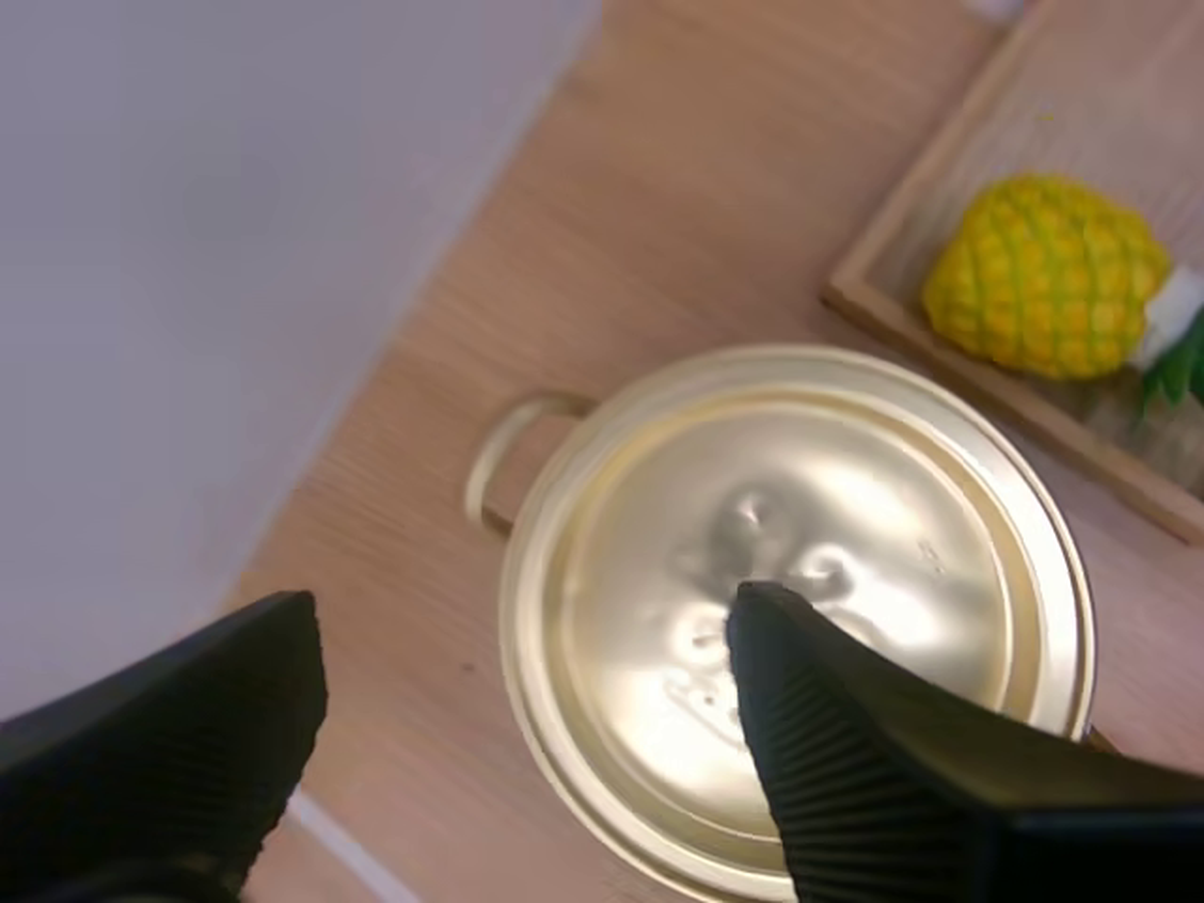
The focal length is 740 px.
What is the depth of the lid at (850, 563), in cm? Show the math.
True span ~ 17.2 cm
Opposite edges: (531, 745), (1025, 464)
Span in pixels = sqrt((1025 - 531)**2 + (745 - 464)**2) = 568 px
Depth = focal length * true span / span in pixels = 740 * 17.2 / 568 = 22.4 cm
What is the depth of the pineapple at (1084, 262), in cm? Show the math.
True span ~ 5.6 cm
Opposite edges: (1053, 379), (1102, 196)
Span in pixels = sqrt((1102 - 1053)**2 + (379 - 196)**2) = 189 px
Depth = focal length * true span / span in pixels = 740 * 5.6 / 189 = 21.9 cm
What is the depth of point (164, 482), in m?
0.263
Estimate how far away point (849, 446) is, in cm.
22.0
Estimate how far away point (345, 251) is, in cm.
26.7
